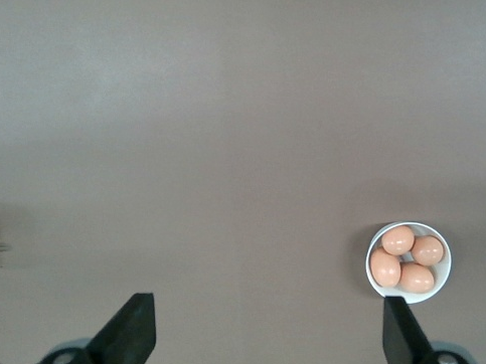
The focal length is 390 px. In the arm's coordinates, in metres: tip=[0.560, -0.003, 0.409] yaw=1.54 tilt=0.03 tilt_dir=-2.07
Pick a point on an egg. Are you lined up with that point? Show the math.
Egg: at (383, 263)
Spot straight below the gripper: (294, 174)
Gap right in the image ≈ 0.123 m
Gap up in the image ≈ -0.122 m
Image right, in the arm's axes = (cos(yaw), sin(yaw)) = (cos(1.54), sin(1.54)) = (0.031, 1.000)
Image up, in the arm's axes = (-sin(yaw), cos(yaw)) = (-1.000, 0.031)
Move = gap right × image right + gap up × image up = 0.123 × (0.031, 1.000) + (-0.122) × (-1.000, 0.031) = (0.126, 0.119) m
Target = tip + move = (0.560, -0.003) + (0.126, 0.119) = (0.686, 0.116) m
Distance to move = √(0.126² + 0.119²) = 0.173 m
Lined up (within 0.02 m)? 0.173 ≥ 0.02, so no
